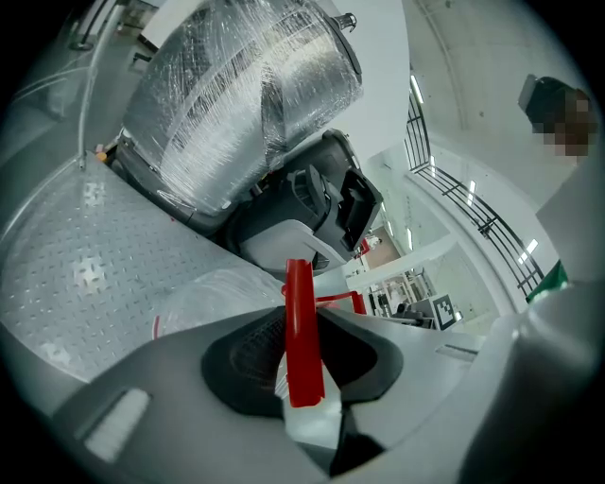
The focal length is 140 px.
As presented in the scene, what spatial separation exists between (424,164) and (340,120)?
12.413ft

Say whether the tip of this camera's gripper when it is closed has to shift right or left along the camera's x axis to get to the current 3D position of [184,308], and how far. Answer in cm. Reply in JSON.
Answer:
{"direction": "left", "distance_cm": 42.3}

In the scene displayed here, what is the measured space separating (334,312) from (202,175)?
1.936 feet

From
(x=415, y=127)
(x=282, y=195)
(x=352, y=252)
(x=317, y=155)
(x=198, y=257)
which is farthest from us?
(x=415, y=127)

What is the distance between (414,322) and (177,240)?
2.464 ft

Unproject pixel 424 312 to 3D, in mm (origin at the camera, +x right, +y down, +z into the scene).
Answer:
(201, 121, 176)

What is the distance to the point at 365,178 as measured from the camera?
2.421 ft

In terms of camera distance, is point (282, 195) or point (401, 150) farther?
point (401, 150)

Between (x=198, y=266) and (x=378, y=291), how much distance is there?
3.243m

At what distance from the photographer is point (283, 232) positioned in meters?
0.657

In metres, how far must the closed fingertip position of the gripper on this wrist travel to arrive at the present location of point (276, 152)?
0.535

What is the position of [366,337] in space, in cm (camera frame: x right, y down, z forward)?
(3.4, 5.3, 6.4)

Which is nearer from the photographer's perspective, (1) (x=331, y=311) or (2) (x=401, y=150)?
(1) (x=331, y=311)

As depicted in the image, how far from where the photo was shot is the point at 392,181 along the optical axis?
426.1 cm

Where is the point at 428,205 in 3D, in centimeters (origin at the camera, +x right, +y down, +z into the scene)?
(286.6, -76.4, 256.7)

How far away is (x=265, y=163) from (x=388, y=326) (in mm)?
576

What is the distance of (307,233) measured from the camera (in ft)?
2.108

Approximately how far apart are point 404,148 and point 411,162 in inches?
30.93

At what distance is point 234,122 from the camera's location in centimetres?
33.4

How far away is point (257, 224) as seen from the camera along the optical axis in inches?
27.18

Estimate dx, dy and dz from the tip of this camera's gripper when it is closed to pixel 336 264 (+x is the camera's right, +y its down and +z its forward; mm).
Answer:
(191, 94, 708)

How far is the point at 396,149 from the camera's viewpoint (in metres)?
2.978

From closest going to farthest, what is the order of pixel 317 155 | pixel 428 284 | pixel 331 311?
pixel 331 311, pixel 317 155, pixel 428 284

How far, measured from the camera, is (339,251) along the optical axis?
74.7 centimetres

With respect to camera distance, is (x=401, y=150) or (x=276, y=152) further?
(x=401, y=150)

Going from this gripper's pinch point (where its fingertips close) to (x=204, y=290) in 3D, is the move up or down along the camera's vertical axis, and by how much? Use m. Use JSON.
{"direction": "down", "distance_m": 0.152}

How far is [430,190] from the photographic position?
8.623ft
